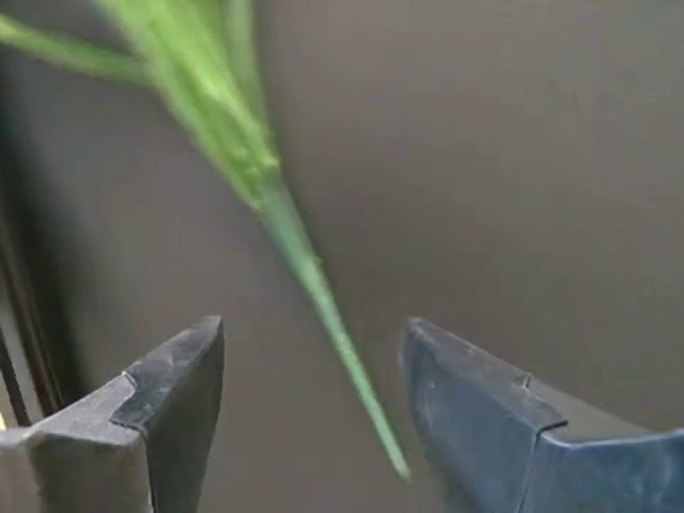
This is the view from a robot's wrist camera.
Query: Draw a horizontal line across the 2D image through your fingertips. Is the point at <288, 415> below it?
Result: yes
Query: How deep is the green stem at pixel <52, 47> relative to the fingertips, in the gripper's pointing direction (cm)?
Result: 11.0 centimetres
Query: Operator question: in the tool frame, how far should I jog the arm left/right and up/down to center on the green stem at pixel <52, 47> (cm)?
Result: 10.2 centimetres to the left, then 7.3 centimetres up
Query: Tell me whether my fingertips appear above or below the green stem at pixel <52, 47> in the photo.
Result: below
